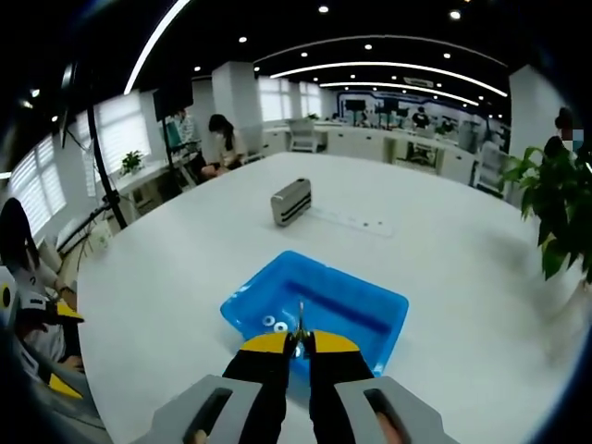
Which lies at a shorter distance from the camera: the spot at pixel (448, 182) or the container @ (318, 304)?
the container @ (318, 304)

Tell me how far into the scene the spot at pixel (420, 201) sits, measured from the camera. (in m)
0.464 m

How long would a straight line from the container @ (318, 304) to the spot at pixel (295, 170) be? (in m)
0.595 m

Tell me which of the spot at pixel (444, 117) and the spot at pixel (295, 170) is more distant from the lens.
the spot at pixel (444, 117)

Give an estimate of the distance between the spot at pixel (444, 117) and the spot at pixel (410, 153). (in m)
1.853 m

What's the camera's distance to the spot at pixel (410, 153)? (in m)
3.542 m

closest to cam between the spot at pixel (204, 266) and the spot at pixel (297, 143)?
the spot at pixel (204, 266)

